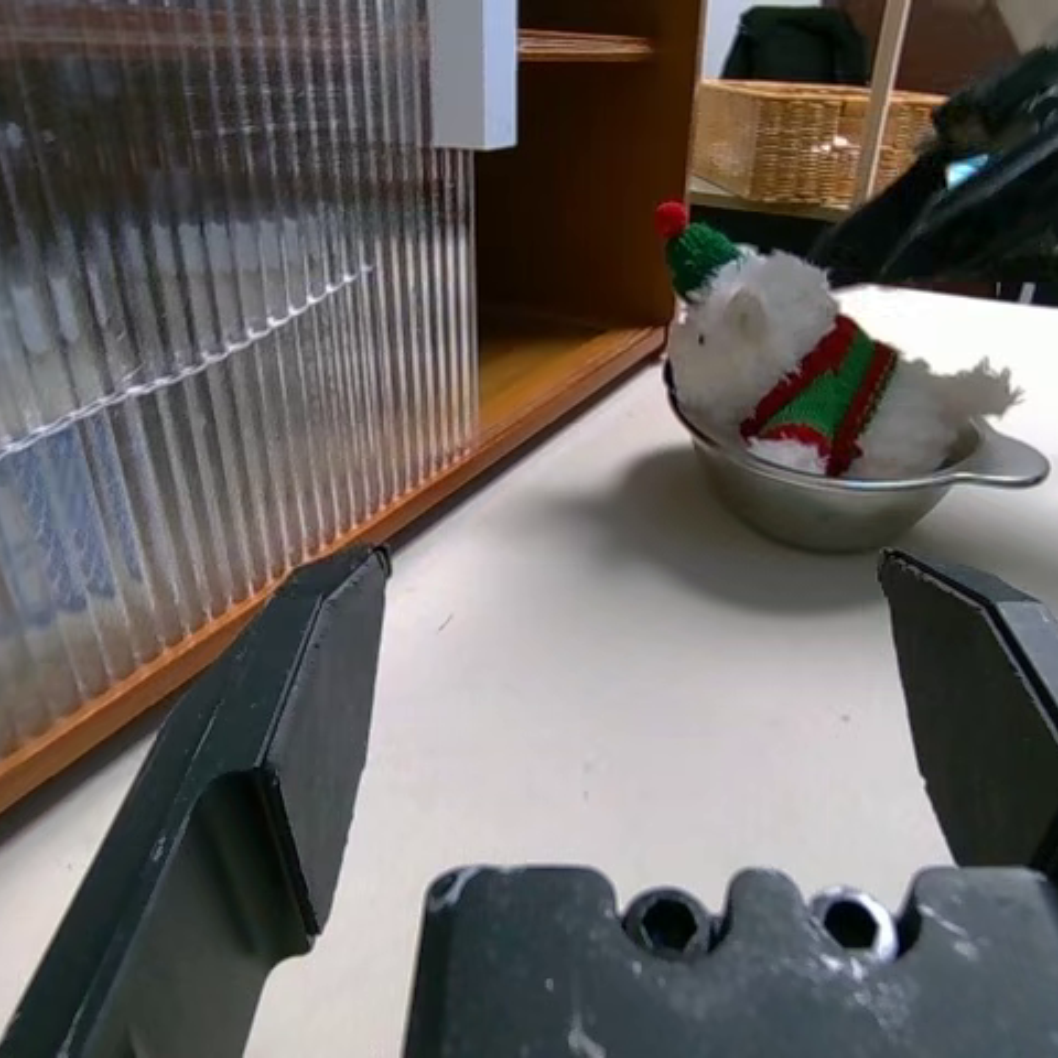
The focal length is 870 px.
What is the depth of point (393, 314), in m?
0.28
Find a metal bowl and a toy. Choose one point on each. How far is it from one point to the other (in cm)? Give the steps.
Metal bowl: at (812, 512), depth ≈ 30.4 cm
Toy: at (779, 373), depth ≈ 31.5 cm
Offset across the image ≈ 5.1 cm
Depth offset = 31.5 - 30.4 = 1.1 cm
Total distance = √(offset across the image² + depth offset²) = √(5.1² + 1.1²) = 5.2 cm
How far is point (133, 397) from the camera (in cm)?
20.1
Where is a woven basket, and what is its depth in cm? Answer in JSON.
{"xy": [796, 122], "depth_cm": 101.5}
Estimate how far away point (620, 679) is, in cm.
25.0
